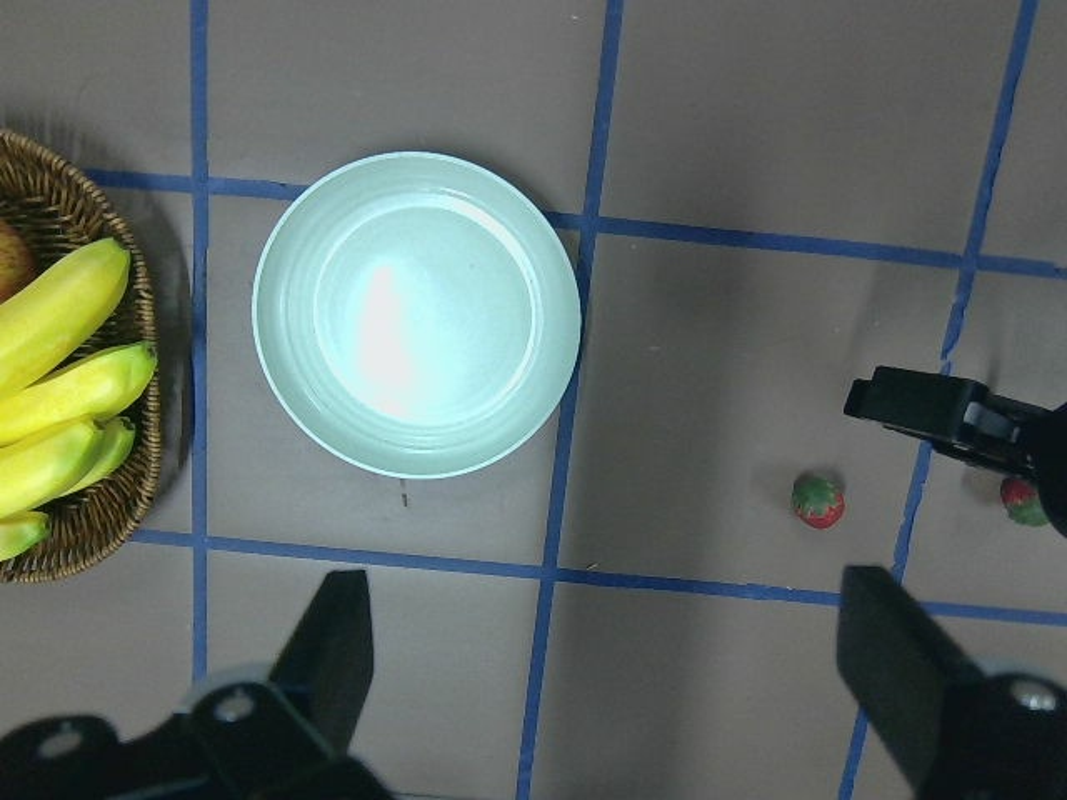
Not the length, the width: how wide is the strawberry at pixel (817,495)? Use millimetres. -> Approximately 31 millimeters.
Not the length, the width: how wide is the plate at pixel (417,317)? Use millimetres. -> Approximately 194 millimeters.
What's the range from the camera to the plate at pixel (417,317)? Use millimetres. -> About 480 millimeters.
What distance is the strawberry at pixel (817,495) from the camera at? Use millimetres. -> About 492 millimeters from the camera.
